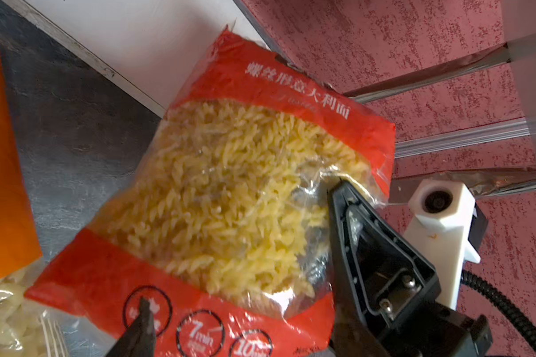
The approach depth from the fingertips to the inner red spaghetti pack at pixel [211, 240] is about 5.8 centimetres.
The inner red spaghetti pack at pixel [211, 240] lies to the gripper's left.
